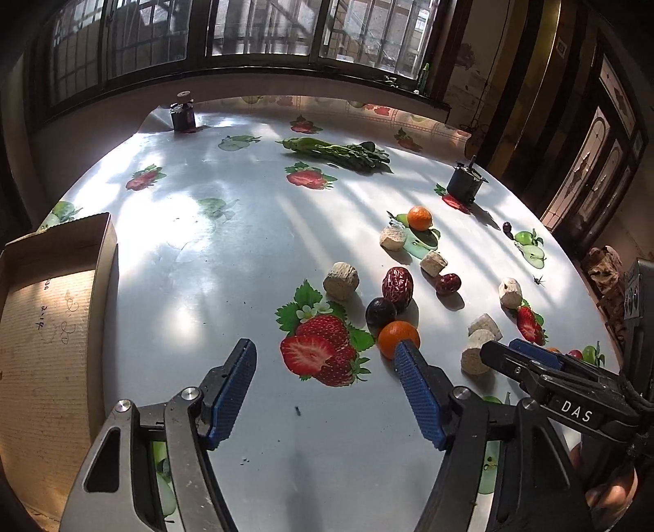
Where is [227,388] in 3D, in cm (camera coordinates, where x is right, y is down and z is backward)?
(-3.4, 3.9, -7.7)

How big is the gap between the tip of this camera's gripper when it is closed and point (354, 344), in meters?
0.067

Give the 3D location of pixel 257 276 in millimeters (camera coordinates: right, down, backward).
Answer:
(-61, 1, -217)

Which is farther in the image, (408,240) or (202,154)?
(202,154)

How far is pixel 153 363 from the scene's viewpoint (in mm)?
147

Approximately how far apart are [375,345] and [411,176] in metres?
0.353

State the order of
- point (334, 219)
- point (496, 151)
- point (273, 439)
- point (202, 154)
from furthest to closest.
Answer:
point (496, 151), point (202, 154), point (334, 219), point (273, 439)

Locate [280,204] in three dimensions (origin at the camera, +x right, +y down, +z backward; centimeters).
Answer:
(-5.5, -8.7, -29.2)

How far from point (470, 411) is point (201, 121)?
2.268 feet

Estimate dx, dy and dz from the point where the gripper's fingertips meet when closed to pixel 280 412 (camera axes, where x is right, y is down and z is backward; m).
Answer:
(-0.030, 0.055, -0.016)

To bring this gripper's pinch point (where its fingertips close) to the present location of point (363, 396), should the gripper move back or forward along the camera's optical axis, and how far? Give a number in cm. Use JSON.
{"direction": "forward", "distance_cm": 3.3}

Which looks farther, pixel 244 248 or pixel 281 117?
pixel 281 117

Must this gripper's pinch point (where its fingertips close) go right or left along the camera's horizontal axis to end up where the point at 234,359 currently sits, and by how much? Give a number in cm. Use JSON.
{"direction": "left", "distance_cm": 3.7}

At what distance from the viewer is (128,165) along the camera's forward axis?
0.323m

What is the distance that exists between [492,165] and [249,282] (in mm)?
1466

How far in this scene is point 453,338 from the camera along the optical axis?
209 mm

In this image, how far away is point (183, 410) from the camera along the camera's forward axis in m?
0.062

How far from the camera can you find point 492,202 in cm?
43.9

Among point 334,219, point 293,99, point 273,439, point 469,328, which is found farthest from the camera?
point 293,99

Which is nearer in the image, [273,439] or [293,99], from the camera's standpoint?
[273,439]

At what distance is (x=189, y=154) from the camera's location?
36.1 cm

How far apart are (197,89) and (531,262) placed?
1395mm

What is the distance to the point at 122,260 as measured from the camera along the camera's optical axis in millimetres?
197

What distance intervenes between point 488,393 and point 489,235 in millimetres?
276

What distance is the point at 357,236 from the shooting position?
0.908ft

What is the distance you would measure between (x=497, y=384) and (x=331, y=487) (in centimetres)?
17.4

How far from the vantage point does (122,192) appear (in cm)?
27.1
